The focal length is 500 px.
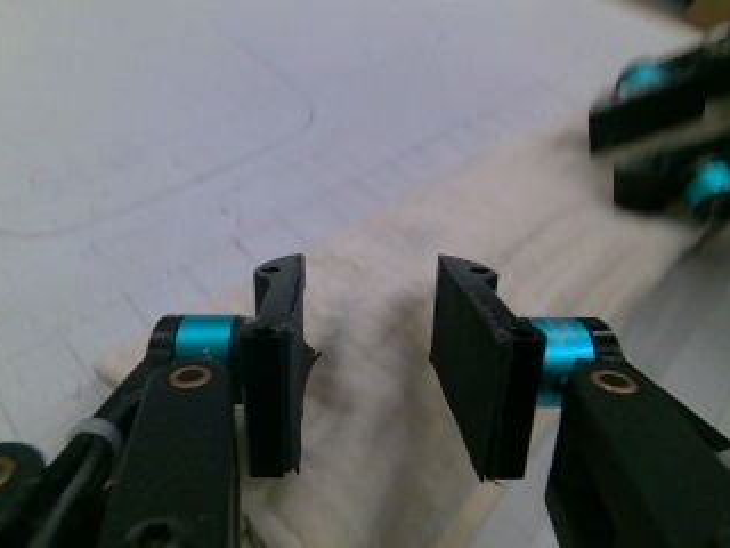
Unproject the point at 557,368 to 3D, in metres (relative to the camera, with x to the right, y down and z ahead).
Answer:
(0.030, 0.015, 0.081)

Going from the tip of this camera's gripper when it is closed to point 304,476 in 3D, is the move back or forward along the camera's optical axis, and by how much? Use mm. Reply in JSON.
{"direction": "back", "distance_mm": 18}

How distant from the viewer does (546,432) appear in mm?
131

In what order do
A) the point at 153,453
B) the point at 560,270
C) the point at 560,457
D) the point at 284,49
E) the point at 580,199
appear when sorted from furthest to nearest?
the point at 284,49 → the point at 580,199 → the point at 560,270 → the point at 560,457 → the point at 153,453

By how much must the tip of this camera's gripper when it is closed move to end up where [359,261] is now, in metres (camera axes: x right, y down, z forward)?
(-0.002, -0.010, 0.052)

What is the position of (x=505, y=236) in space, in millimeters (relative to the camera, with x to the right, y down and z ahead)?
(50, -14, 183)

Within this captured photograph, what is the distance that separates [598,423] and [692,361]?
140mm

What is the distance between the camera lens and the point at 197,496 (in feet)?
0.16

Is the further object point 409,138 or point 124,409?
point 409,138

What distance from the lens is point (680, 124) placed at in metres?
0.20

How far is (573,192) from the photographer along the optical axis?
19.9 centimetres

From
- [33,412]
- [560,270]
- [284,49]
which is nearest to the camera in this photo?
[33,412]

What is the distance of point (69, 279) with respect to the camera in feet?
0.45

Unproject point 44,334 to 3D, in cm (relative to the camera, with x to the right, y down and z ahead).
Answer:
(-8.6, 1.6, 12.4)

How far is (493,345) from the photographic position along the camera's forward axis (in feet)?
0.26

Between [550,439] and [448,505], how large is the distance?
0.135 feet

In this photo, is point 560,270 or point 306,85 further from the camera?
point 306,85

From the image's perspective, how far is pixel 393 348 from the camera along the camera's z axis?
0.13 metres

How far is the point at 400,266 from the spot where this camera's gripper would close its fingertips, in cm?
5.5

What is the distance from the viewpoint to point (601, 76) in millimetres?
320

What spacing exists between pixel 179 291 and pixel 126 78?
0.391 ft

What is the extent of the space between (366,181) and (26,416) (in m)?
0.14

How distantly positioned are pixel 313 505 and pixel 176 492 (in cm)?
4.9

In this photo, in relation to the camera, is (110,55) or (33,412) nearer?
(33,412)

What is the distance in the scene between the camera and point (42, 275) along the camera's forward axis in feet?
0.44

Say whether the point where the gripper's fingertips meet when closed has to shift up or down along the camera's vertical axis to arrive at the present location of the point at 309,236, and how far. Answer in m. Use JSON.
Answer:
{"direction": "up", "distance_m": 0.019}
